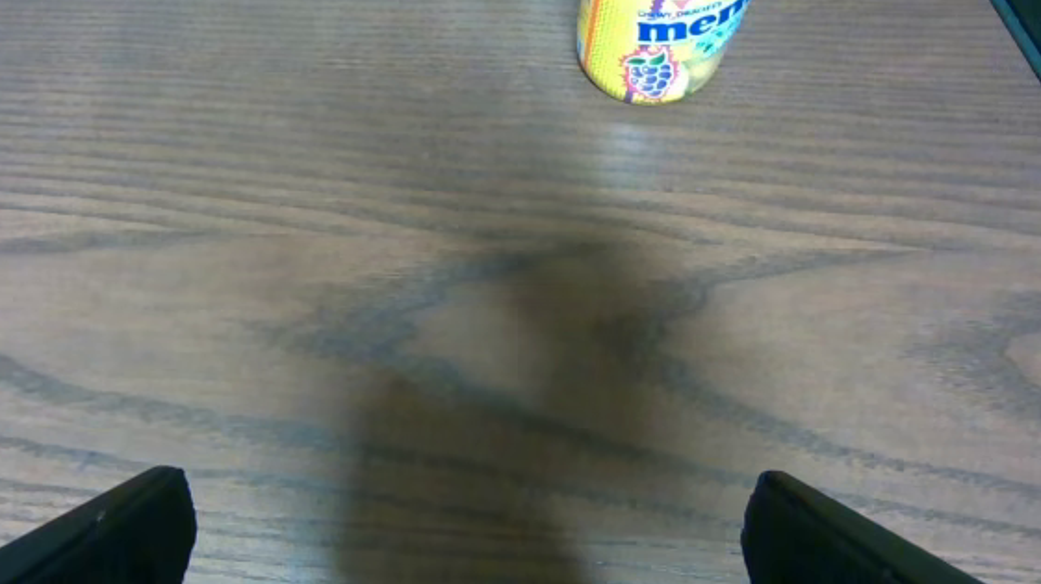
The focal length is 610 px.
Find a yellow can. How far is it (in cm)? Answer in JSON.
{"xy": [667, 0], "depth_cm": 18.6}
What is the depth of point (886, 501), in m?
0.180
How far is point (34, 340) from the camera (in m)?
0.213
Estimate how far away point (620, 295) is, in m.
0.208
